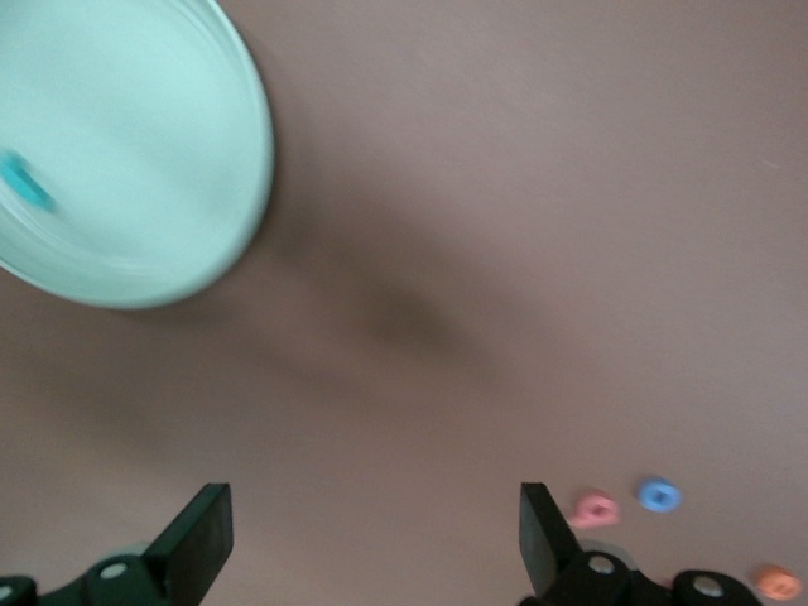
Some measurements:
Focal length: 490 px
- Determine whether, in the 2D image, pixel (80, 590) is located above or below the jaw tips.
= below
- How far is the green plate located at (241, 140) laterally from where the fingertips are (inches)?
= left: 3.3
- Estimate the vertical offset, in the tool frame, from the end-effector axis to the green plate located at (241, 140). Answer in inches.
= up: 5.8
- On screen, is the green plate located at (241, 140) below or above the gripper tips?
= above
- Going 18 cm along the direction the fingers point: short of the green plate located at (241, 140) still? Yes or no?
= no
